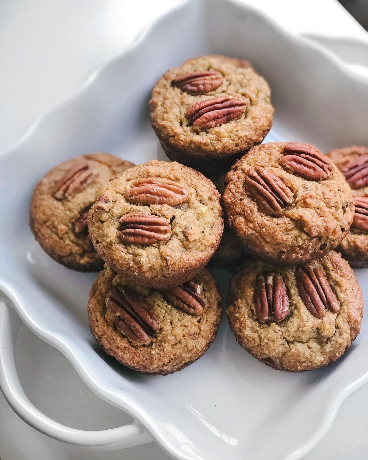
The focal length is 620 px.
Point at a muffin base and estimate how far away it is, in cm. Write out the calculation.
Pixel: (166, 339)
Endpoints: (89, 327), (216, 331)
Size in pixels = sqrt((216 - 89)**2 + (331 - 327)**2) = 127 px
True size ~ 6.6 cm
Distance from the camera = focal length * true size / size in pixels = 620 * 6.6 / 127 = 32.2 cm
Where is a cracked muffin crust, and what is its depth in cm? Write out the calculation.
Pixel: (295, 311)
Endpoints: (227, 316), (362, 307)
Size in pixels = sqrt((362 - 227)**2 + (316 - 307)**2) = 135 px
True size ~ 6.9 cm
Distance from the camera = focal length * true size / size in pixels = 620 * 6.9 / 135 = 31.7 cm
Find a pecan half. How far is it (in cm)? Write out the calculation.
Pixel: (132, 315)
Endpoints: (111, 288), (151, 341)
Size in pixels = sqrt((151 - 111)**2 + (341 - 288)**2) = 66 px
True size ~ 3.4 cm
Distance from the camera = focal length * true size / size in pixels = 620 * 3.4 / 66 = 31.9 cm
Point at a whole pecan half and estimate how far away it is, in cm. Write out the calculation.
Pixel: (157, 192)
Endpoints: (126, 191), (188, 194)
Size in pixels = sqrt((188 - 126)**2 + (194 - 191)**2) = 62 px
True size ~ 3.0 cm
Distance from the camera = focal length * true size / size in pixels = 620 * 3.0 / 62 = 30.0 cm
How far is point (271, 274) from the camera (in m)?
0.33
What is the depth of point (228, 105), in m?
0.33
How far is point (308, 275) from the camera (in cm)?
32.0
